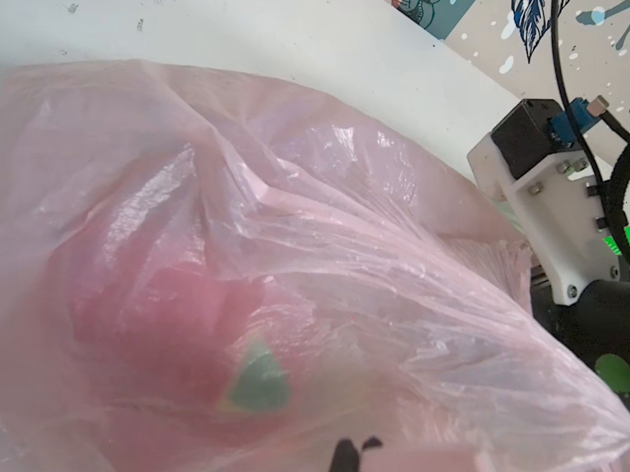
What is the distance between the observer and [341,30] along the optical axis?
45.2cm

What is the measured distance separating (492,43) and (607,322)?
0.54 meters

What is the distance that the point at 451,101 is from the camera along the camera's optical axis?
51.9 cm

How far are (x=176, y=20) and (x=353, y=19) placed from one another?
0.731 feet

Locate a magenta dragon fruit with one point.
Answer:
(174, 320)

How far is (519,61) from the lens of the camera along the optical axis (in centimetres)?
61.9

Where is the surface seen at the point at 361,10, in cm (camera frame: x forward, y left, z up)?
(49.4, -5.8, 25.4)

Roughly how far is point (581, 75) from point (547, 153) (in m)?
0.58

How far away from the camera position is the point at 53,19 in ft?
0.91

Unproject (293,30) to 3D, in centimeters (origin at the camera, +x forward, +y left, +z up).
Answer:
(40.6, 1.9, 18.6)

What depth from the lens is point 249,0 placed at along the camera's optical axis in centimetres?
39.0

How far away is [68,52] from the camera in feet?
0.90

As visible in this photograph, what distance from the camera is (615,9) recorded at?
1.797 ft

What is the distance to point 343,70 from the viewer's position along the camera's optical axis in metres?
0.42
